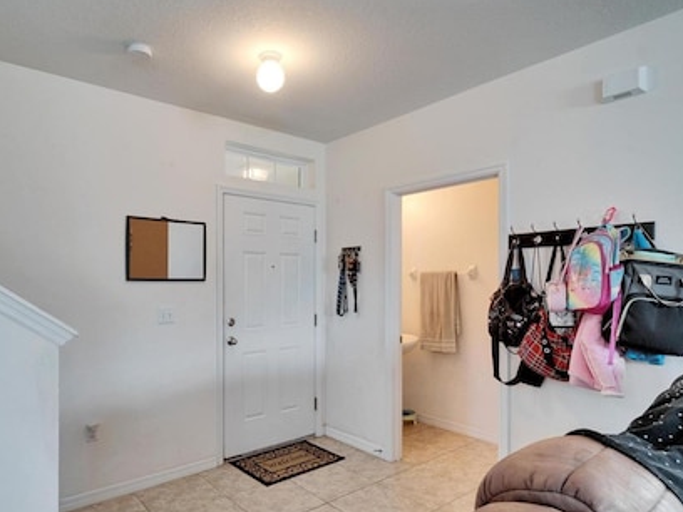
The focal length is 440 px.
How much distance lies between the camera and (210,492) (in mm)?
2561

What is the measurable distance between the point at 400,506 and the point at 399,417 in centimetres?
73

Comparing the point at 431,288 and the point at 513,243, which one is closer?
the point at 513,243

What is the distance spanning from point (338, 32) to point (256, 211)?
1.48 metres

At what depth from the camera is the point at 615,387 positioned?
6.84ft

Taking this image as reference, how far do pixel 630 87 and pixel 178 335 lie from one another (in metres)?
2.77

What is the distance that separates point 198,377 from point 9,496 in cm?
155

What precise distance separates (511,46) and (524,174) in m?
0.66

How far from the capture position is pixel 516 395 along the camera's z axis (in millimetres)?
2540

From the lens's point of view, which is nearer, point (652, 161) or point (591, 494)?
point (591, 494)

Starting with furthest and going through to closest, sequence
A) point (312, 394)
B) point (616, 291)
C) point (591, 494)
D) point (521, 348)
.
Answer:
point (312, 394)
point (521, 348)
point (616, 291)
point (591, 494)

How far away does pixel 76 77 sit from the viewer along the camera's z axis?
245 centimetres

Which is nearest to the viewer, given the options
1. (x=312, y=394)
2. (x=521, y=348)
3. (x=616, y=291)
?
(x=616, y=291)

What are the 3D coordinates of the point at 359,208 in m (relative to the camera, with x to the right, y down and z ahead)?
(0.11, -0.36, 3.49)

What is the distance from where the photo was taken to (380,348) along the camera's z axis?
3.27 metres

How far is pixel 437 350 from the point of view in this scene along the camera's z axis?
3897 millimetres

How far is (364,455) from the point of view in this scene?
322cm

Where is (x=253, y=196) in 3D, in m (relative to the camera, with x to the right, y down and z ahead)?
(-0.67, -0.43, 3.27)

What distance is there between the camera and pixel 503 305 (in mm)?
2551

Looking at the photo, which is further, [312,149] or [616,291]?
[312,149]

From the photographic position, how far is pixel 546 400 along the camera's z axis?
243 centimetres

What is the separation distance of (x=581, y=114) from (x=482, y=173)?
1.81 feet

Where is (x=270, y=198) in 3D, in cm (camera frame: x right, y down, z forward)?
(-57, -43, 337)
